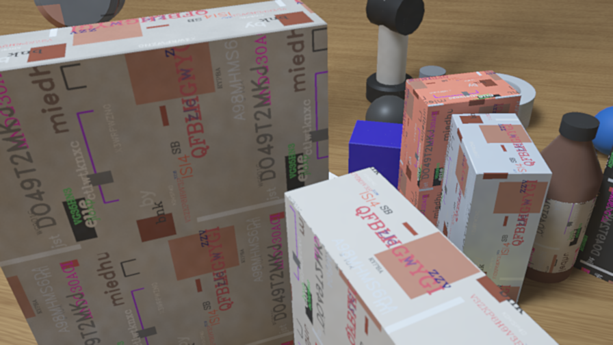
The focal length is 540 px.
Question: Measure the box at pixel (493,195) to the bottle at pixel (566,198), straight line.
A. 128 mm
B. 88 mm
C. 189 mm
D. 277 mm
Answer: B.

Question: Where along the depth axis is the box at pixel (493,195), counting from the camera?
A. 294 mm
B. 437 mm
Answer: B.

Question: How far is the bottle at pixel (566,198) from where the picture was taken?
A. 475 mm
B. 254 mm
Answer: A.

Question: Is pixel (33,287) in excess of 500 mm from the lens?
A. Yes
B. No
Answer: B.

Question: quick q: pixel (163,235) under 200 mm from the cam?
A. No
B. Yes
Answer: A.

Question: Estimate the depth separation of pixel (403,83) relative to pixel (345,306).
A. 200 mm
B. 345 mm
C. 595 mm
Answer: C.

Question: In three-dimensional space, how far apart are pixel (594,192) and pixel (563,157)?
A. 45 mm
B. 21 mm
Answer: A.

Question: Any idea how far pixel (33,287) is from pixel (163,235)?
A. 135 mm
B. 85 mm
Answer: B.

